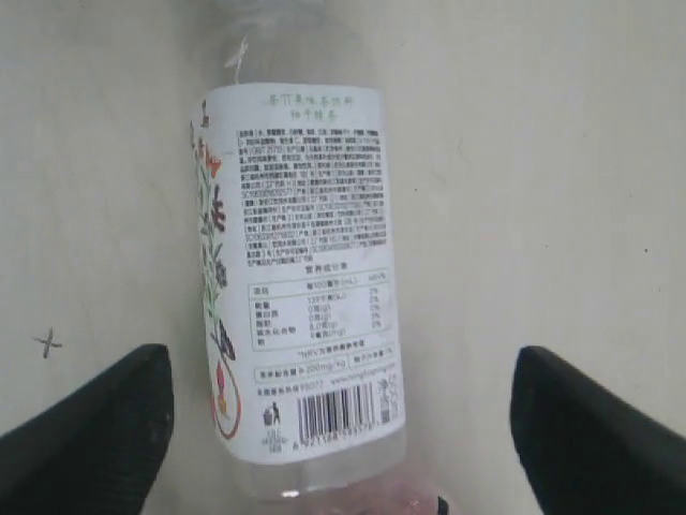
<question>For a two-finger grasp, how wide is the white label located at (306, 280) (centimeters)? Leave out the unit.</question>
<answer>6.0</answer>
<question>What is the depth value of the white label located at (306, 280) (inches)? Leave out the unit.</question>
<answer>6.0</answer>
